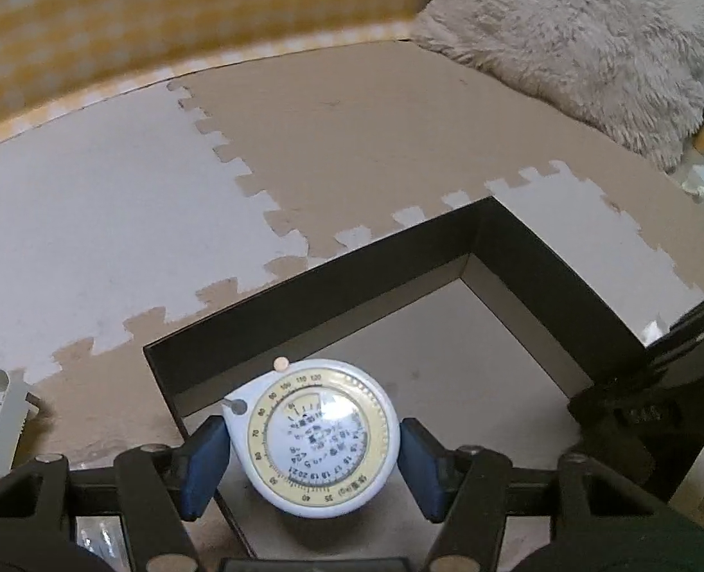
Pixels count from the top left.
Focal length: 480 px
- distance from camera to the box at (525, 259) in millimeters?
- ~250 millimetres
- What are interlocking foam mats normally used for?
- They are used to cover and cushion a floor.
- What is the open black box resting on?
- The box is resting on beige and white interlocking floor mats.
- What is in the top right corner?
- It is a fluffy, light grey, furry item.
- In this picture, how far from the camera is the point at (159, 545) in millimeters?
- ~62 millimetres
- In three-dimensional space, how far apart are the point at (505, 46) and the box at (525, 259) in millimeters?
- ~356 millimetres
